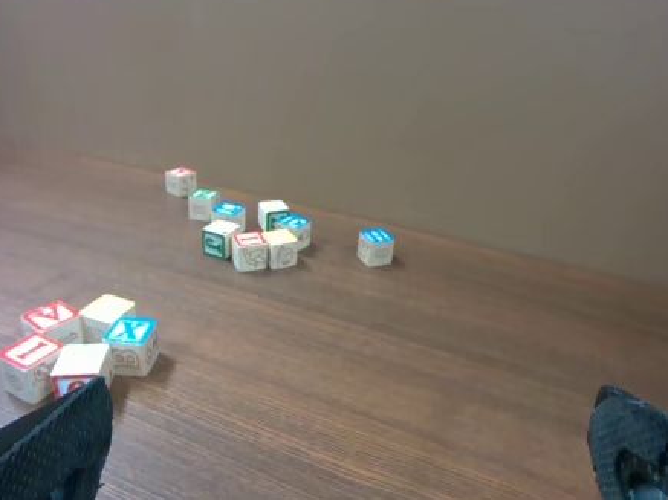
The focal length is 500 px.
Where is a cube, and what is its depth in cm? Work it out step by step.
Location: (25, 360)
Edges: (17, 396), (34, 333)
Apparent size = sqrt((34 - 17)**2 + (396 - 333)**2) = 65 px
Physical size ~ 4.1 cm
Distance = focal length * physical size / apparent size = 500 * 4.1 / 65 = 31.5 cm
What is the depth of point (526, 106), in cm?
55.4
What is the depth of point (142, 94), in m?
0.72
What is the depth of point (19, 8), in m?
0.73
